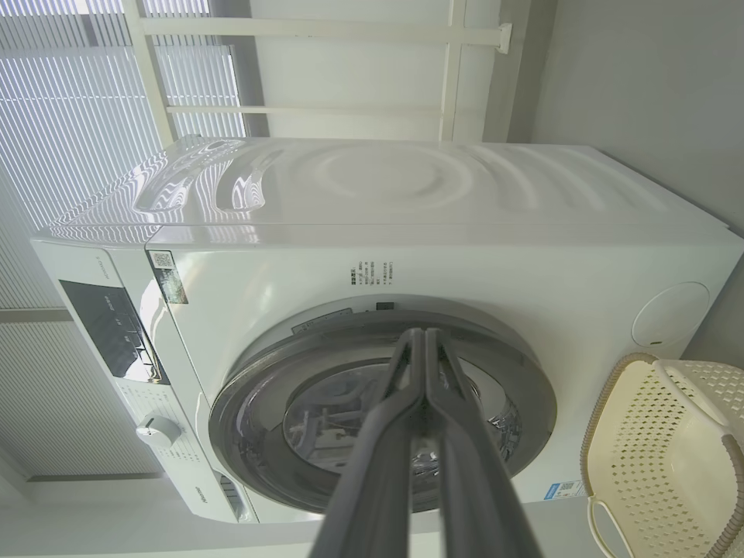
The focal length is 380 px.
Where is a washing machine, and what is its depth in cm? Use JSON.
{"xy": [250, 266], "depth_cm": 40.7}
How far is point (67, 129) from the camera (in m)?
1.193
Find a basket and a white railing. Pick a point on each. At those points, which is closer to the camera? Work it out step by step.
Basket: pixel (705, 458), depth ≈ 53.5 cm
White railing: pixel (450, 33), depth ≈ 107.5 cm
Depths: 53.5 < 107.5
Closer to the camera: basket
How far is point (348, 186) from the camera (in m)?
0.534
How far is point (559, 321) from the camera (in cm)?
46.6
